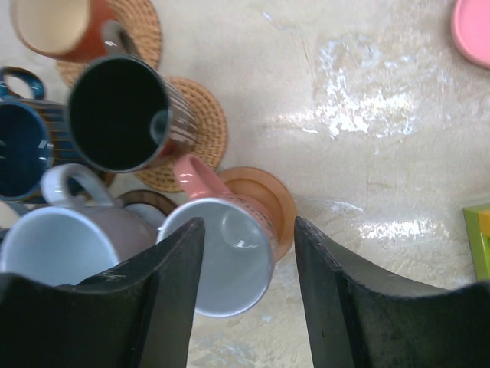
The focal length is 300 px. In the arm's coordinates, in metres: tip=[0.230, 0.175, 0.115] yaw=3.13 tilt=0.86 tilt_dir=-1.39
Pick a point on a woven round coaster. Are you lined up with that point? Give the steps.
Woven round coaster: pixel (210, 149)
Spot straight below the gripper: (254, 220)
Offset right in the image ~ -0.056 m
Offset up in the image ~ 0.047 m
Image right, in the arm's axes = (cos(yaw), sin(yaw)) = (cos(3.13), sin(3.13)) = (-1.000, 0.012)
Image up, in the arm's axes = (-sin(yaw), cos(yaw)) = (-0.012, -1.000)
Move = offset right * image right + offset up * image up = -0.056 * (-1.000, 0.012) + 0.047 * (-0.012, -1.000) = (0.055, -0.048) m
New position = tip + move = (0.230, 0.175) + (0.055, -0.048) = (0.285, 0.127) m
Length of the move = sqrt(0.055**2 + (-0.048)**2) = 0.073 m
Lined up (within 0.02 m)? 0.073 >= 0.02, so no
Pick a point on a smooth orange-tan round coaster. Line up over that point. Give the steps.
Smooth orange-tan round coaster: pixel (254, 183)
Spot straight below the gripper: (254, 220)
Offset right in the image ~ -0.018 m
Offset up in the image ~ 0.018 m
Image right, in the arm's axes = (cos(yaw), sin(yaw)) = (cos(3.13), sin(3.13)) = (-1.000, 0.012)
Image up, in the arm's axes = (-sin(yaw), cos(yaw)) = (-0.012, -1.000)
Move = offset right * image right + offset up * image up = -0.018 * (-1.000, 0.012) + 0.018 * (-0.012, -1.000) = (0.018, -0.018) m
New position = tip + move = (0.230, 0.175) + (0.018, -0.018) = (0.248, 0.157) m
Length of the move = sqrt(0.018**2 + (-0.018)**2) = 0.025 m
Lined up before the move (within 0.02 m)? 0.025 >= 0.02, so no
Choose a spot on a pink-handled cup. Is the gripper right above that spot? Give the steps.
Pink-handled cup: pixel (240, 241)
Spot straight below the gripper: (254, 220)
Offset right in the image ~ -0.028 m
Offset up in the image ~ -0.028 m
Image right, in the arm's axes = (cos(yaw), sin(yaw)) = (cos(3.13), sin(3.13)) = (-1.000, 0.012)
Image up, in the arm's axes = (-sin(yaw), cos(yaw)) = (-0.012, -1.000)
Move = offset right * image right + offset up * image up = -0.028 * (-1.000, 0.012) + (-0.028) * (-0.012, -1.000) = (0.028, 0.028) m
New position = tip + move = (0.230, 0.175) + (0.028, 0.028) = (0.258, 0.203) m
Length of the move = sqrt(0.028**2 + 0.028**2) = 0.040 m
Lined up (within 0.02 m)? 0.040 >= 0.02, so no
